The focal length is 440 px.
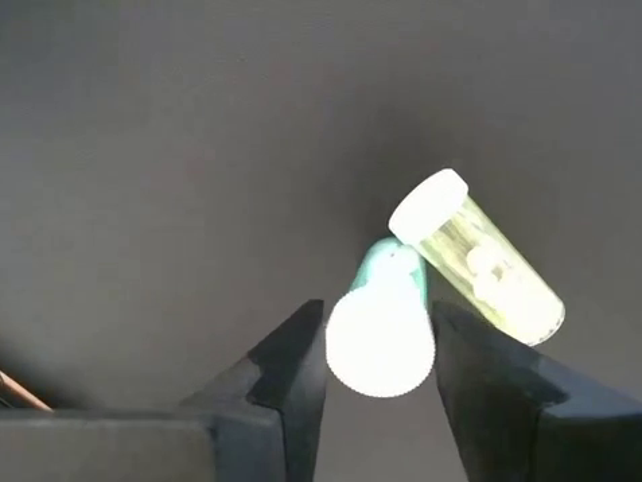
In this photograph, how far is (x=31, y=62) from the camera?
0.15 metres

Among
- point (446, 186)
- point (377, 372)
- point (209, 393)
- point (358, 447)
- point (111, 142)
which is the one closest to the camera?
point (209, 393)

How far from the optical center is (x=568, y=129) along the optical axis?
5.54 inches

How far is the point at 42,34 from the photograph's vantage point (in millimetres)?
143

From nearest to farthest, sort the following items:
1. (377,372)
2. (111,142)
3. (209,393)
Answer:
(209,393) < (377,372) < (111,142)

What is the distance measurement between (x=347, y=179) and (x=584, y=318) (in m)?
0.10

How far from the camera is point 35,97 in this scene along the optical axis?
149 mm

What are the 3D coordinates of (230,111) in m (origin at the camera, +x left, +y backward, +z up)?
(0.030, -0.146, 0.043)

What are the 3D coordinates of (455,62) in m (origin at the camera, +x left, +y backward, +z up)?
(-0.043, -0.137, 0.057)

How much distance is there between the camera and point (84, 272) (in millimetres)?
167

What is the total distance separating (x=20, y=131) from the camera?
153 mm

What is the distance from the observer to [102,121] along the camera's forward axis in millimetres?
150

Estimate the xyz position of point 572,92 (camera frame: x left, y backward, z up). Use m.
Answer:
(-0.081, -0.137, 0.048)

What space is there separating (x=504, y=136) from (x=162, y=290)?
5.29 inches

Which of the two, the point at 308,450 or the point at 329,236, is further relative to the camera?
the point at 329,236

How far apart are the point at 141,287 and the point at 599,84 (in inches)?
6.85

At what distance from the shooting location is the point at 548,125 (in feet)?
0.46

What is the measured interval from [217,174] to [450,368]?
0.337 feet

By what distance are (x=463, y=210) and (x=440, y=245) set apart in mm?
13

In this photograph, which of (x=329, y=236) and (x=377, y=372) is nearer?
(x=377, y=372)

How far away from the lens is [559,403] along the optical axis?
0.06m

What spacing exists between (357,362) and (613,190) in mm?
112
